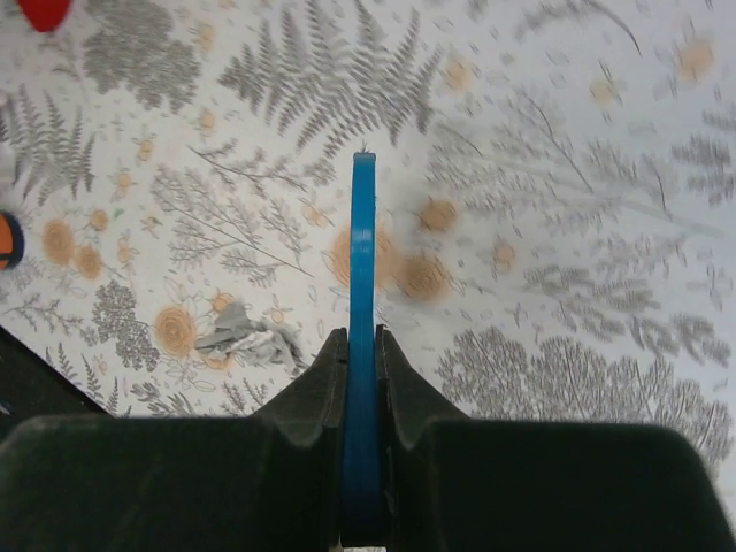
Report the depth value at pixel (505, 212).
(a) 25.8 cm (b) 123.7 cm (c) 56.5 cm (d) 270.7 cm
(a)

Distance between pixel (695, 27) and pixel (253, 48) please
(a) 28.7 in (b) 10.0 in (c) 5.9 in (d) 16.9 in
(b)

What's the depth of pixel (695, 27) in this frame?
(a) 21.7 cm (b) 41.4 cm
(a)

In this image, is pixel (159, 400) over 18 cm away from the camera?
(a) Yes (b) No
(a)

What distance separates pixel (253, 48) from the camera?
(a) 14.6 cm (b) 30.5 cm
(b)

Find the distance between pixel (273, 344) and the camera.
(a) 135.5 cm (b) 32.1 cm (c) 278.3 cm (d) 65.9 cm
(b)

